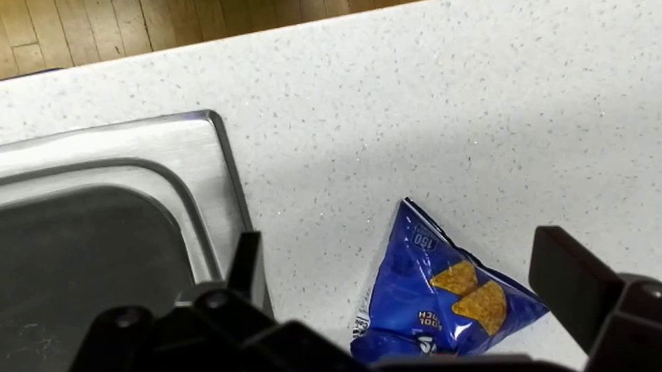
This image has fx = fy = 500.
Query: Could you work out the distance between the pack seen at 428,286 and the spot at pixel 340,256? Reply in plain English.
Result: Measured point to point, the pack seen at 428,286 and the spot at pixel 340,256 are 7.1cm apart.
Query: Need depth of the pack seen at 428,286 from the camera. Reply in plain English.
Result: Seen from the camera, the pack seen at 428,286 lies at a depth of 33.4cm.
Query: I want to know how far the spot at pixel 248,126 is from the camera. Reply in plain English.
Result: The depth at the spot at pixel 248,126 is 34.1cm.
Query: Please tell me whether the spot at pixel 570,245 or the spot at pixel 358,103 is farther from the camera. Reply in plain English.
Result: Seen from the camera, of the spot at pixel 570,245 and the spot at pixel 358,103 the further one is the spot at pixel 358,103.
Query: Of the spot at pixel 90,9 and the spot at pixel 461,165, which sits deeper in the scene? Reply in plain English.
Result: Given the spot at pixel 90,9 and the spot at pixel 461,165, the farther one from the lens is the spot at pixel 90,9.
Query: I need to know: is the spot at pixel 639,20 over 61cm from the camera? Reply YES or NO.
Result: NO
